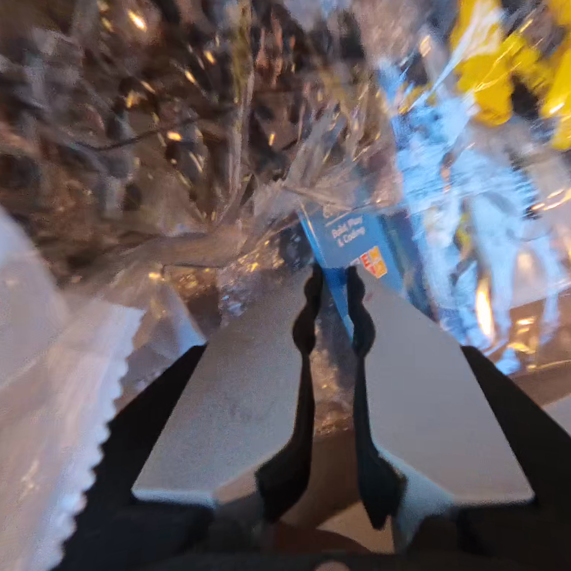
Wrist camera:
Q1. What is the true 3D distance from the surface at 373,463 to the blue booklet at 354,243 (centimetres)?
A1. 8.1 centimetres.

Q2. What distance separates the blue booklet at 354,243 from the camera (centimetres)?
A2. 13.4 centimetres.

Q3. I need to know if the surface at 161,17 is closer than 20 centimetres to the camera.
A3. Yes.

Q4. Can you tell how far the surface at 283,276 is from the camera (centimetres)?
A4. 14.2 centimetres.

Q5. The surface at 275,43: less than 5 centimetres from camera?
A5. No.

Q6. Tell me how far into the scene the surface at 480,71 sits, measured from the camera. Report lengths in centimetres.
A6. 15.2 centimetres.

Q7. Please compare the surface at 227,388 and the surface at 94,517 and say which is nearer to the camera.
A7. The surface at 94,517.

